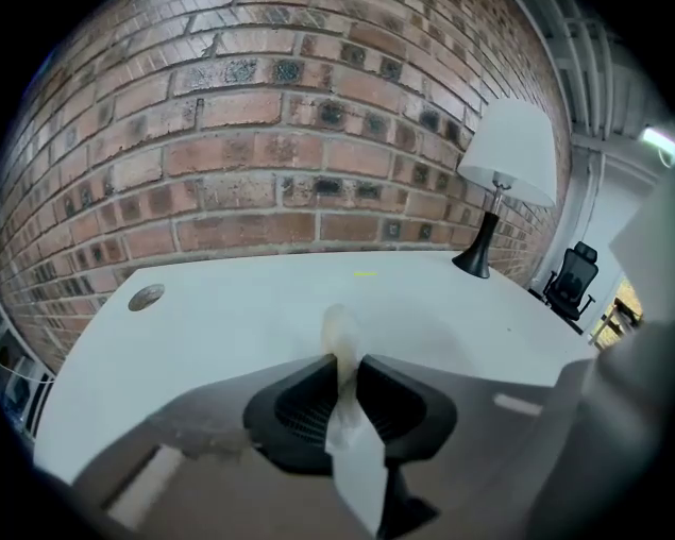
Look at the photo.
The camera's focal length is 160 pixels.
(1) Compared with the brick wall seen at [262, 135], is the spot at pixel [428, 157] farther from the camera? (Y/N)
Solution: Y
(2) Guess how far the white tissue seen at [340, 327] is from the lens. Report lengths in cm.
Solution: about 11.3 cm
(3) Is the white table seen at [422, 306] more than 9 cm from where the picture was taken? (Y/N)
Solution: Y
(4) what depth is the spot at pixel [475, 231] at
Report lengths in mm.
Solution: about 416 mm
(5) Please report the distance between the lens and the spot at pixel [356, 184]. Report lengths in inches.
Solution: about 10.0 in
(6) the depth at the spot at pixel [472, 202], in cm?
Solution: about 35.3 cm
